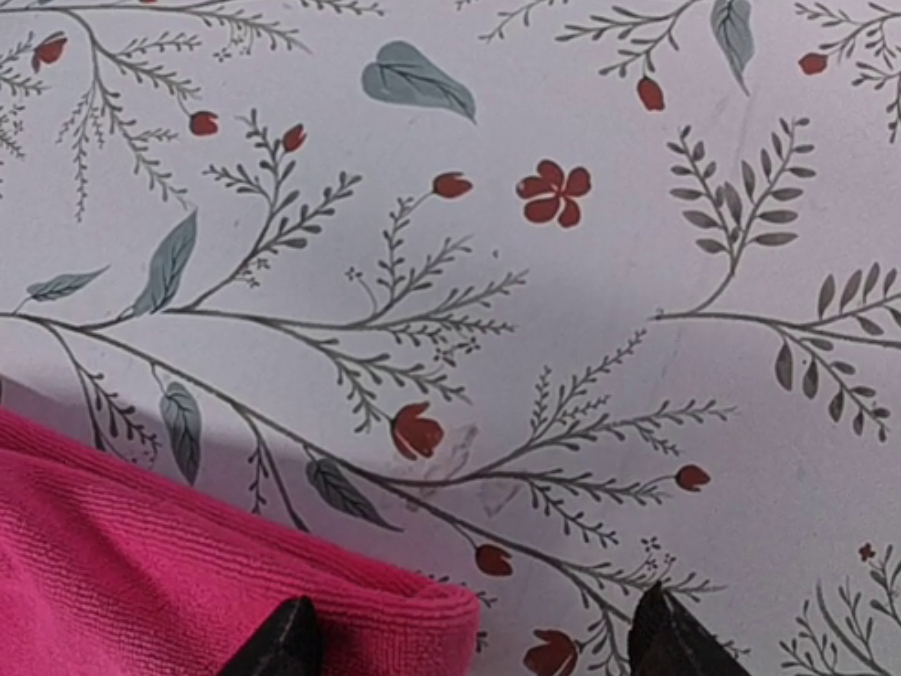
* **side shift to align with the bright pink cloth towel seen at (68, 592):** left: 0.078 m
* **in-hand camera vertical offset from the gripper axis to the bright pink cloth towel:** down: 0.003 m
